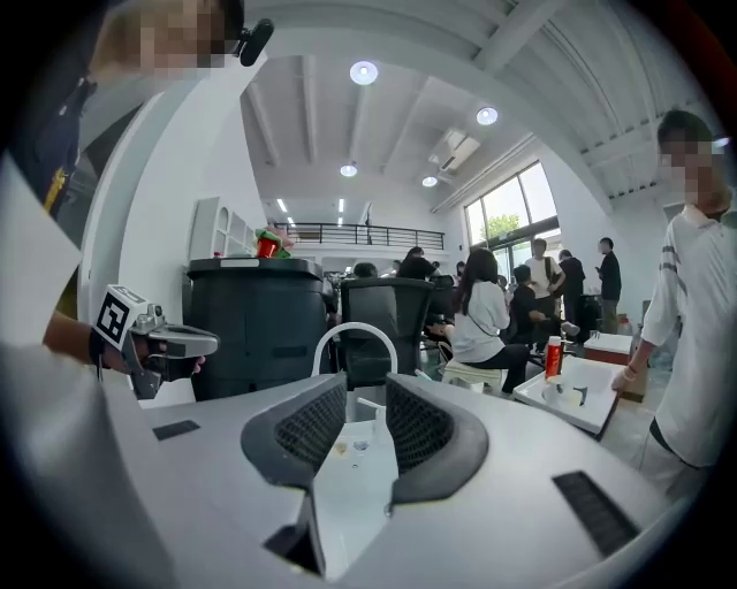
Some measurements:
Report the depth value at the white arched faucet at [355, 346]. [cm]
Approx. 91 cm
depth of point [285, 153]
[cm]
Approx. 471 cm
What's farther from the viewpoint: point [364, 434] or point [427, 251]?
Point [427, 251]
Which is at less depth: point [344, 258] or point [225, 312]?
Point [225, 312]
